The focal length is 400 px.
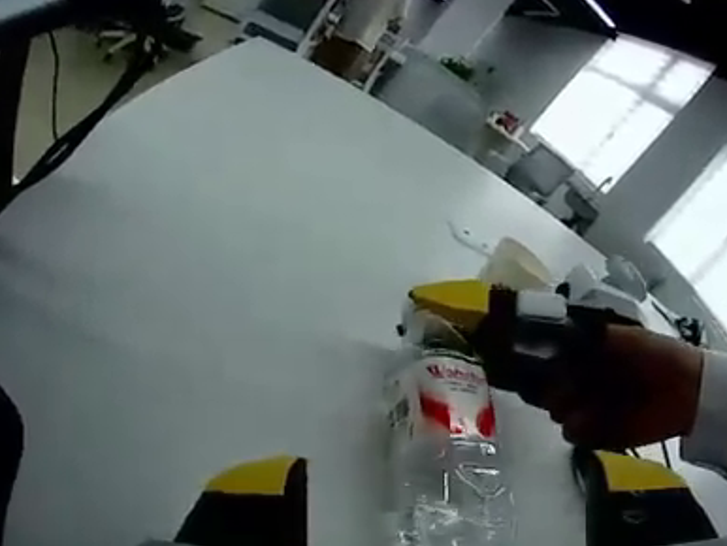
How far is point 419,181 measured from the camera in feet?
2.10

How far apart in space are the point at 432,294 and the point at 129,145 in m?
0.29

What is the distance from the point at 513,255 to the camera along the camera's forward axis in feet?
1.24

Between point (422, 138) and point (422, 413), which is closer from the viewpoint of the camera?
point (422, 413)

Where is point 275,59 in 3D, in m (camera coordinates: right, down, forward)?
(-0.210, -0.457, 0.761)

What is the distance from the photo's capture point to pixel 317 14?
2.08 meters

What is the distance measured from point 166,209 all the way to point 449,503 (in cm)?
26.5

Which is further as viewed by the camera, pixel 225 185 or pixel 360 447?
pixel 225 185

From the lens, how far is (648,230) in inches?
96.73

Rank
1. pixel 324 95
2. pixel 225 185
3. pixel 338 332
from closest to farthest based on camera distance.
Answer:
pixel 338 332 → pixel 225 185 → pixel 324 95

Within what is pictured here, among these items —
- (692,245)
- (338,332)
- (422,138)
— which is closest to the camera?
(338,332)

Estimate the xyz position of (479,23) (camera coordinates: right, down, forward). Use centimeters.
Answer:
(153.7, -379.2, 494.0)

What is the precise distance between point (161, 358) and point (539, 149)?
3457 mm

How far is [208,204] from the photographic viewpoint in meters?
0.30

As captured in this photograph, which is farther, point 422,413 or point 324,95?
point 324,95

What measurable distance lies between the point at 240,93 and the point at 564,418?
21.73 inches

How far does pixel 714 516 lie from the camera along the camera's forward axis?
1.074 feet

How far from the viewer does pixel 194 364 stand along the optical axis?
19.7 cm

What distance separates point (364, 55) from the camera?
2487mm

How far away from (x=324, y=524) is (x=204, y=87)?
1.671ft

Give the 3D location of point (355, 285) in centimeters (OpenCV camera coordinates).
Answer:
(-0.7, 1.0, 33.1)

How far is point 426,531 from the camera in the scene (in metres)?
0.16

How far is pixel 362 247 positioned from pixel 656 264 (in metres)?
2.86
